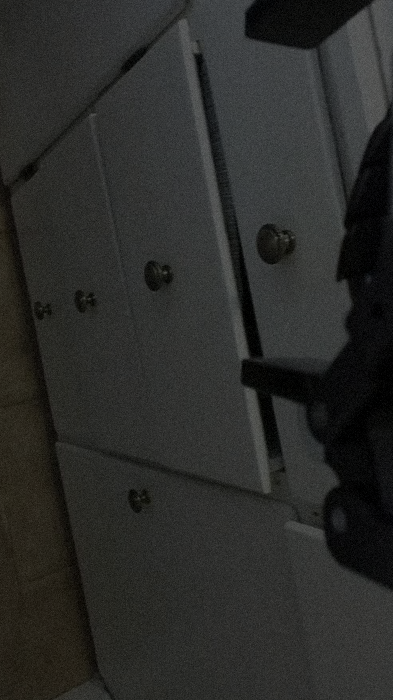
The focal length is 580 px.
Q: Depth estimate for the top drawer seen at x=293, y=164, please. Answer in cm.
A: 40.3 cm
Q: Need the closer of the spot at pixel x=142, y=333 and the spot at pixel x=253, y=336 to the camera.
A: the spot at pixel x=253, y=336
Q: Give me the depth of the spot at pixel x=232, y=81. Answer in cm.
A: 44.0 cm
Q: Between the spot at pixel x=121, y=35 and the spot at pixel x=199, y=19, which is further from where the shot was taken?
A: the spot at pixel x=121, y=35
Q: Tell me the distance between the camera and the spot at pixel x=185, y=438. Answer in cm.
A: 59.7 cm
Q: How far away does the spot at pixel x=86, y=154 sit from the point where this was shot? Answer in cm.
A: 67.7 cm
